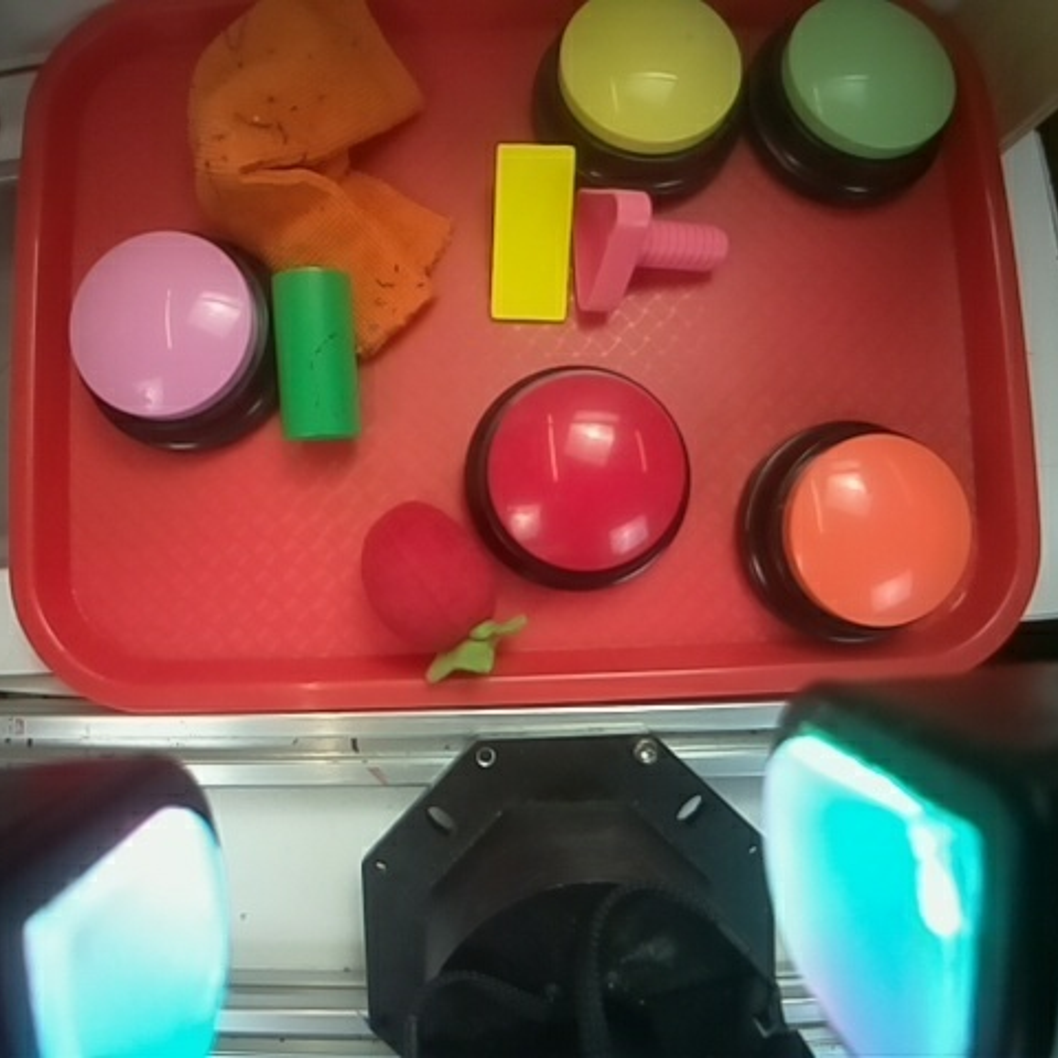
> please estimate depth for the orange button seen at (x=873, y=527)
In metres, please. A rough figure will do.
0.26m
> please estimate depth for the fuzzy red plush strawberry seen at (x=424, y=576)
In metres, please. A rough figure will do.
0.25m
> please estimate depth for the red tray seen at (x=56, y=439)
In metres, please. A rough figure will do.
0.28m
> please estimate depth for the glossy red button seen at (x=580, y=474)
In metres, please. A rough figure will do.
0.26m
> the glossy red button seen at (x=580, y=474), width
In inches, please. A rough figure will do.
3in
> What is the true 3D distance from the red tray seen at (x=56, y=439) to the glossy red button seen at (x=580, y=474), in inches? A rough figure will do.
8in
